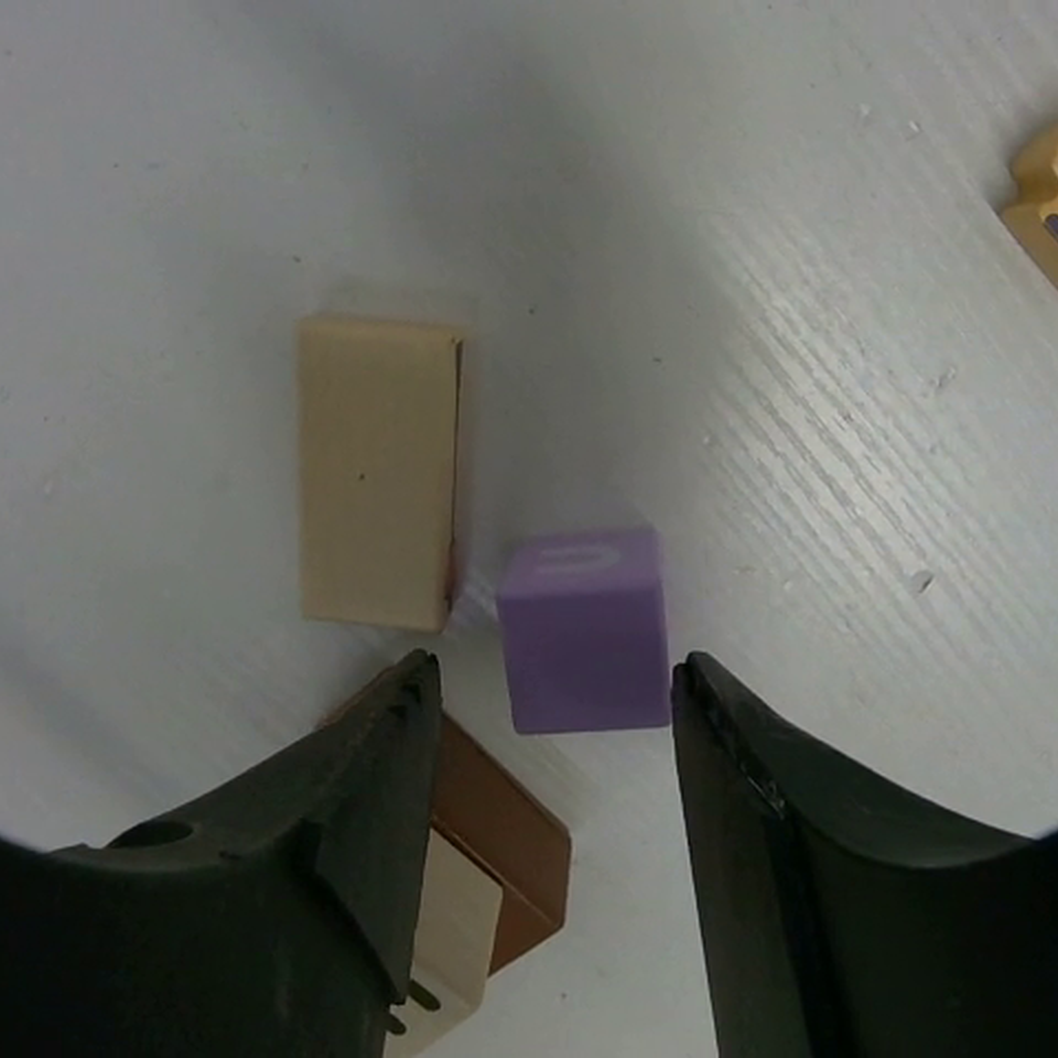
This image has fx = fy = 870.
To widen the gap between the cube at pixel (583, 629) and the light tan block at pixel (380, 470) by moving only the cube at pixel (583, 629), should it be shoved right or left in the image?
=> right
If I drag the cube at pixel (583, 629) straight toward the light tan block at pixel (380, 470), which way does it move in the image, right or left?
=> left
